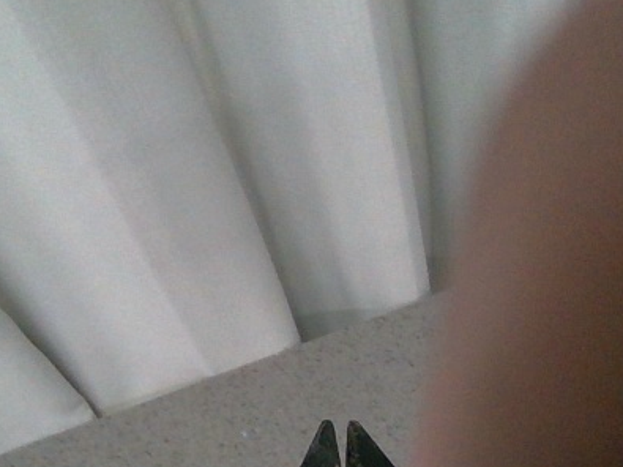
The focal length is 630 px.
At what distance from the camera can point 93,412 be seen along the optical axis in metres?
0.477

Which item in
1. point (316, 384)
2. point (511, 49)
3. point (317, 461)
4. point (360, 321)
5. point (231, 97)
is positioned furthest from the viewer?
point (360, 321)

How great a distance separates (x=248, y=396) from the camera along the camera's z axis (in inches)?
17.53

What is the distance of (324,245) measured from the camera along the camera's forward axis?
463 mm

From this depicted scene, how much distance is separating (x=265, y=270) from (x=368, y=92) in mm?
140

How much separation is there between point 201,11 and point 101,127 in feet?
0.271

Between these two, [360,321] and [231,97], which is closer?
[231,97]

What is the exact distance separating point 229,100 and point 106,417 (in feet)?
0.836

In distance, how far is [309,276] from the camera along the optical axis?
1.592ft

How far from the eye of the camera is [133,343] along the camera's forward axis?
44.0 centimetres

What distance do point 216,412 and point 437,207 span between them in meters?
0.226

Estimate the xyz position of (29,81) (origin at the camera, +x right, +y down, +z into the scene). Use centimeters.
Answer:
(-13.8, -7.4, 30.7)

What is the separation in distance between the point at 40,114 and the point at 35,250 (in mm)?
98

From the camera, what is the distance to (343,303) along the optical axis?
50.2 centimetres

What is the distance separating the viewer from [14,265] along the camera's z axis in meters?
0.387

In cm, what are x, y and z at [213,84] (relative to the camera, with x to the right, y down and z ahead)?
(-5.7, -8.6, 37.1)

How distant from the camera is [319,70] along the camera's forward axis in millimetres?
369

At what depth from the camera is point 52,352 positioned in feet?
1.437

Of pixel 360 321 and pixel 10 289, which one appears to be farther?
pixel 360 321

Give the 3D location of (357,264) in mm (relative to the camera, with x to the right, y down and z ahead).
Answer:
(34, 24, 475)

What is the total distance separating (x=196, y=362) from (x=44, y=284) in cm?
12.3

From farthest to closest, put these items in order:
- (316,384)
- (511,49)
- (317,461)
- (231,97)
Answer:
(316,384), (511,49), (231,97), (317,461)

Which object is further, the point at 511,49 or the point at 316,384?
the point at 316,384
